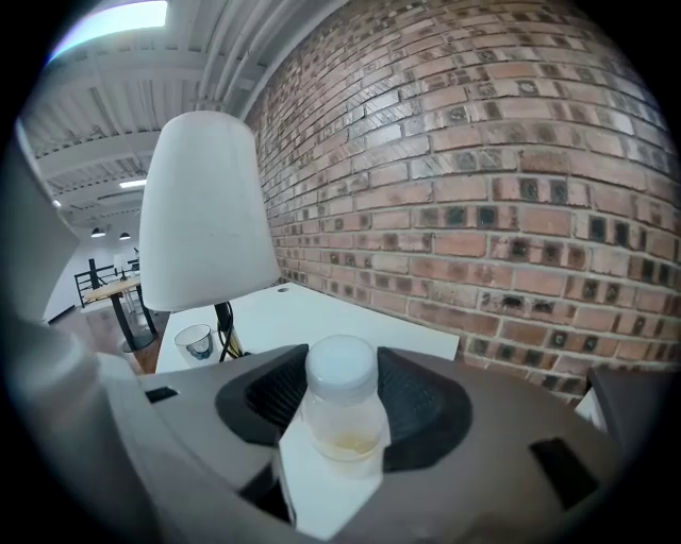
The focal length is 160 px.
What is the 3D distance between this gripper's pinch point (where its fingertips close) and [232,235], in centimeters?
12.0

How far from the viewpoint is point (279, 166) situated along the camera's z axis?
30.67 inches

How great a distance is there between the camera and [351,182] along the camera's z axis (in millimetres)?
480

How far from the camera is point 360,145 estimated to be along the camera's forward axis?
0.426m

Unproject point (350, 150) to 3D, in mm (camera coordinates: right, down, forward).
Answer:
(29, -388, 454)

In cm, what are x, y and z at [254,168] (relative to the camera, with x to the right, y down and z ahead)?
(-9.3, -10.7, 14.2)

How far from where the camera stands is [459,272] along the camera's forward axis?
12.61 inches

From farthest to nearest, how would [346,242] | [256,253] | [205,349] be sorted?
[346,242] → [205,349] → [256,253]

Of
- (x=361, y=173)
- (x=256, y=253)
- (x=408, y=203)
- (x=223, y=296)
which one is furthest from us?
(x=361, y=173)

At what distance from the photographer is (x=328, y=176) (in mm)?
544

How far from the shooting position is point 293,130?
64.1 cm

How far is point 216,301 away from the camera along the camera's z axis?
0.372 ft

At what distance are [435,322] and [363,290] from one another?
0.804ft

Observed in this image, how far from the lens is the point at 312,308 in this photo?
556 mm

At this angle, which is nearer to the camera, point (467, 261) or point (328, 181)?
point (467, 261)

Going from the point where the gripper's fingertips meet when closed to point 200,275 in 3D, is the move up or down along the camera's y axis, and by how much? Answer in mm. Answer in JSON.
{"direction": "up", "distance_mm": 47}

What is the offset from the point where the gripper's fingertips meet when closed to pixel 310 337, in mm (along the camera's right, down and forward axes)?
(-76, 127, 288)

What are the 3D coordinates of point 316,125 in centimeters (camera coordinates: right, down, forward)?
(-10.5, -59.4, 53.0)

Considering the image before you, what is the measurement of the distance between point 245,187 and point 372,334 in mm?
404

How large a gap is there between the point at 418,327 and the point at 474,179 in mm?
388

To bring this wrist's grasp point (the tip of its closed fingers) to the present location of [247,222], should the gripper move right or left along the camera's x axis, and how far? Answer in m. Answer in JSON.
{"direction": "left", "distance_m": 0.081}

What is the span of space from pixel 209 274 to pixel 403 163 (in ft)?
1.502

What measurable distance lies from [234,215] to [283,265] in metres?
0.839

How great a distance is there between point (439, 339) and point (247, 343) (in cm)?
48.5

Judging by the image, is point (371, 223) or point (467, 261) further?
point (371, 223)

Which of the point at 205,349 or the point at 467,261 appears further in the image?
the point at 467,261

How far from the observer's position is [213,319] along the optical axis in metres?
0.461
